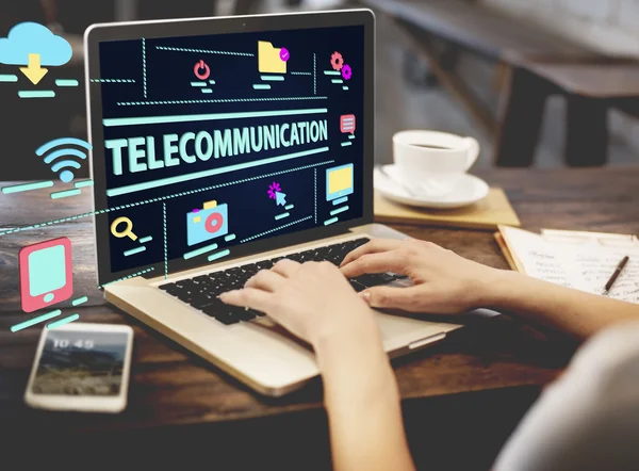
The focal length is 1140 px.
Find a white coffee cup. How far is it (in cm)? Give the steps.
Position in the image: (432, 160)
Edge pixels: (395, 161), (478, 156)
Apparent size = √((478 − 395)² + (161 − 156)²) = 83 px
Physical size ≈ 9.7 cm
Depth = focal length × physical size / apparent size = 1140 × 9.7 / 83 = 133.2 cm
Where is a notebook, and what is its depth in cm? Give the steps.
Position in the image: (453, 216)
Edge pixels: (375, 213), (515, 213)
Apparent size = 515 − 375 = 140 px
Physical size ≈ 16.2 cm
Depth = focal length × physical size / apparent size = 1140 × 16.2 / 140 = 131.9 cm
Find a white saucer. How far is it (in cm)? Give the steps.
Position in the image: (438, 201)
Edge pixels: (374, 185), (486, 195)
Apparent size = √((486 − 374)² + (195 − 185)²) = 112 px
Physical size ≈ 13.3 cm
Depth = focal length × physical size / apparent size = 1140 × 13.3 / 112 = 135.4 cm
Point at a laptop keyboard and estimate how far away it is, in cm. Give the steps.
Position in the image: (241, 274)
Edge pixels: (158, 287), (403, 276)
Apparent size = √((403 − 158)² + (287 − 276)²) = 245 px
Physical size ≈ 22.9 cm
Depth = focal length × physical size / apparent size = 1140 × 22.9 / 245 = 106.6 cm
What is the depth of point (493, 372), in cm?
99.7
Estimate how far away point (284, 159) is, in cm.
115.9
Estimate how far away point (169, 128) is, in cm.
106.6
